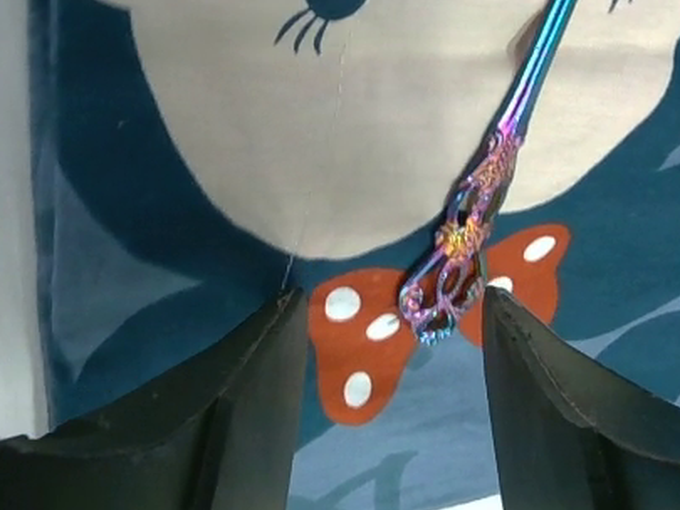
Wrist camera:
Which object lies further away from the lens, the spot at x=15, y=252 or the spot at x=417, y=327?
the spot at x=417, y=327
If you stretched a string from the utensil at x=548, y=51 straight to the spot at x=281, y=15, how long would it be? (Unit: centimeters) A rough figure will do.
about 6 centimetres
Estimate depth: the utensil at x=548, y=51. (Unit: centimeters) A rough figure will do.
about 13 centimetres
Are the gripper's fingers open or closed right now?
Open
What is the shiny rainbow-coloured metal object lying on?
A blue fabric with a cartoon print
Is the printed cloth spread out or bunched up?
The cloth is spread out mostly flat.
